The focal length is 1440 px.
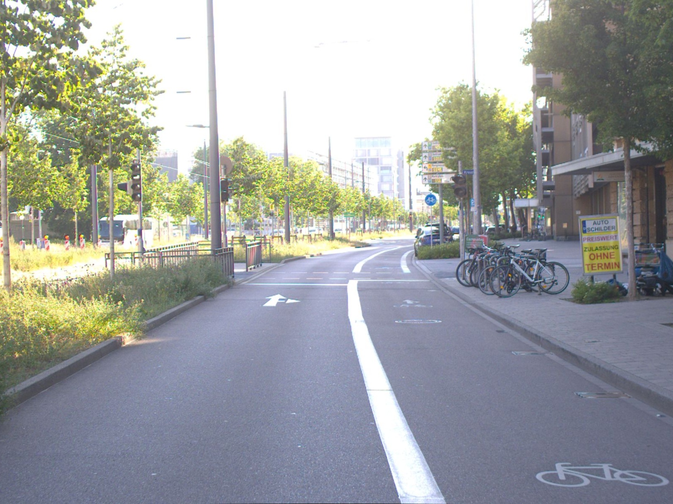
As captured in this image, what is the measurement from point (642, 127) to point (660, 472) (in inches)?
718

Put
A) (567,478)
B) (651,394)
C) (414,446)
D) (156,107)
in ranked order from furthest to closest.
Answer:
(156,107)
(651,394)
(414,446)
(567,478)

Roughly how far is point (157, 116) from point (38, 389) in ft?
57.0

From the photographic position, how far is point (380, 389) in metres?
14.1

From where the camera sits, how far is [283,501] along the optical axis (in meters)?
8.23

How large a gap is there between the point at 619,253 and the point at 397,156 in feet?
142

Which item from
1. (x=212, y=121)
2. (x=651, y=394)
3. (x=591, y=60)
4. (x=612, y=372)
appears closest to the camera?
(x=651, y=394)

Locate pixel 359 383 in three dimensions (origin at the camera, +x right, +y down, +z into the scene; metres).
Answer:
(0.24, 1.33, 14.70)

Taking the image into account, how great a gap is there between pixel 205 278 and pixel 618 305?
853 cm

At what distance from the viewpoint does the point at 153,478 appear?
353 inches

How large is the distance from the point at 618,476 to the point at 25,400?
175 inches

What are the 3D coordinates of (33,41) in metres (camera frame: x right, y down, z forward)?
(-4.06, -2.81, 19.30)

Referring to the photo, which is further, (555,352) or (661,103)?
(661,103)

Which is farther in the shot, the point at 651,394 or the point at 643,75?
the point at 643,75

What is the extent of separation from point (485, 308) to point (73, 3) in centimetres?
1143

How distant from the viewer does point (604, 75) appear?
26.4m

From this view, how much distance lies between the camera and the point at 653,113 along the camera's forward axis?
26.9 metres

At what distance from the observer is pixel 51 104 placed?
19345 millimetres

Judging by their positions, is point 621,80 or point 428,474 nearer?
point 428,474

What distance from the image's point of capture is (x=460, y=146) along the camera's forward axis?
243 feet

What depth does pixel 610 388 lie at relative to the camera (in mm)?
14489

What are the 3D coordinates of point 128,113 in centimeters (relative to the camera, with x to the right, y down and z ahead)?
(-419, -278, 2901)

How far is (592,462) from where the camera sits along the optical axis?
32.1 feet
